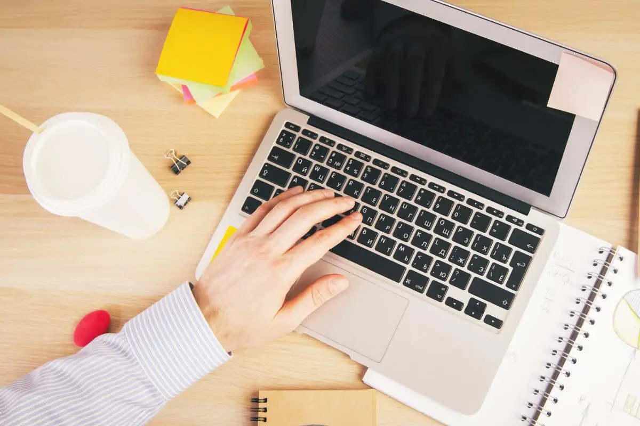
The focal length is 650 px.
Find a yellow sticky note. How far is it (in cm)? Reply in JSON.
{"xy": [201, 46], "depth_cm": 71.6}
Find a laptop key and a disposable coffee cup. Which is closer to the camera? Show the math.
Laptop key: at (370, 260), depth ~ 65.6 cm
Disposable coffee cup: at (93, 175), depth ~ 58.3 cm
Comparison: 58.3 < 65.6
Closer: disposable coffee cup
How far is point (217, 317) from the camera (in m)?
0.630
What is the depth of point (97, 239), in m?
0.706
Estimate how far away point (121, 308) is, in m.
0.686
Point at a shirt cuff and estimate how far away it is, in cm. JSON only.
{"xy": [175, 343], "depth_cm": 62.1}
